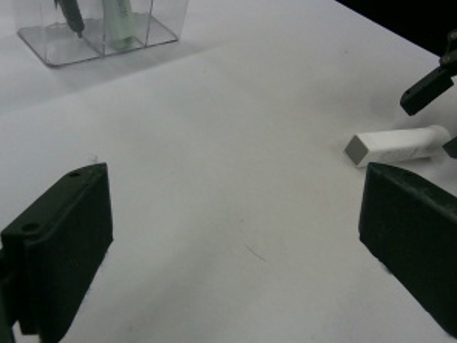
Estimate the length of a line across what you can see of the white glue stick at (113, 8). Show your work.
Real size ≈ 2.0 cm
Edges: (104, 11), (130, 5)
Size in pixels = √((130 − 104)² + (11 − 5)²) = 27 px
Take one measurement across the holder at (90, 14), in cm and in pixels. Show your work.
Real size ≈ 13.1 cm
Edges: (16, 19), (182, 19)
Size in pixels = 182 − 16 = 166 px
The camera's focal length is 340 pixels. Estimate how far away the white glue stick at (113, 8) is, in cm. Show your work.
Depth = focal length × real size / size in pixels = 340 × 2.0 / 27 = 25.2 cm
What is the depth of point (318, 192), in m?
0.222
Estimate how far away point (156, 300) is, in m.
0.148
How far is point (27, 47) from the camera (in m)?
0.251
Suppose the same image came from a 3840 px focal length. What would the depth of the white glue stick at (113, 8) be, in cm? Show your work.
Depth = focal length × real size / size in pixels = 3840 × 2.0 / 27 = 284.4 cm
